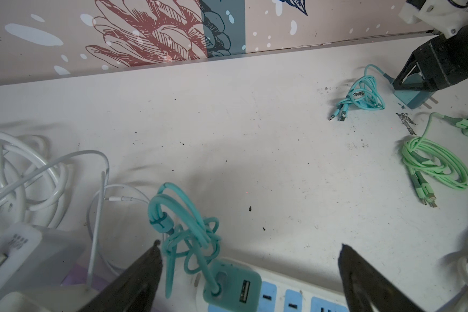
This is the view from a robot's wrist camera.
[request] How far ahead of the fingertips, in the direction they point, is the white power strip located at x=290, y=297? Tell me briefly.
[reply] 0.029m forward.
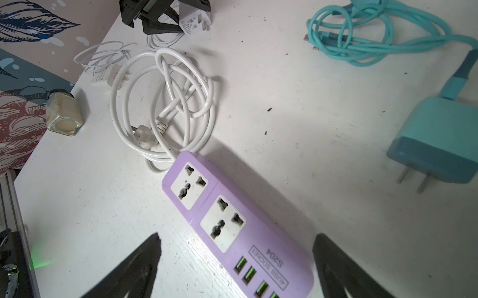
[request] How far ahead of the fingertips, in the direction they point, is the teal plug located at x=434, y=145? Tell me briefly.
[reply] 0.041m forward.
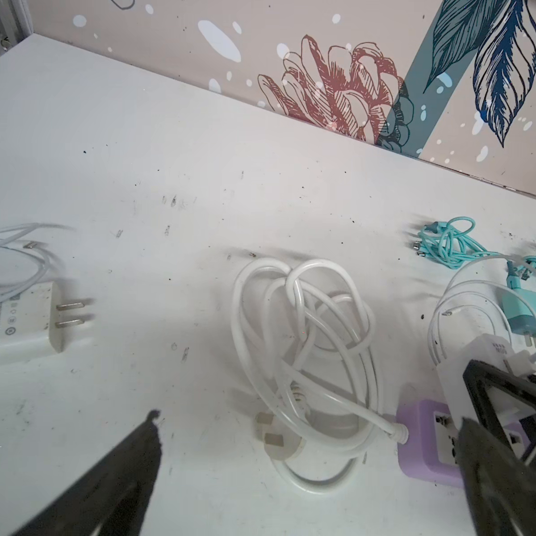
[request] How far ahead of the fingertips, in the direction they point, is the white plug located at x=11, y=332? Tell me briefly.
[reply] 0.087m forward.
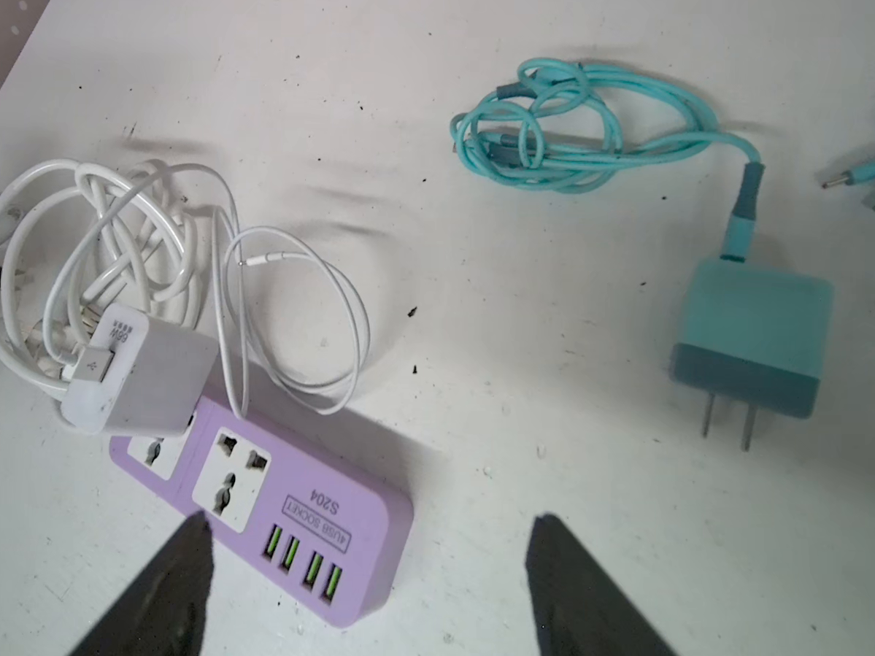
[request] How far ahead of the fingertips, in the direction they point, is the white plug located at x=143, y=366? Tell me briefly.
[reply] 0.107m forward.
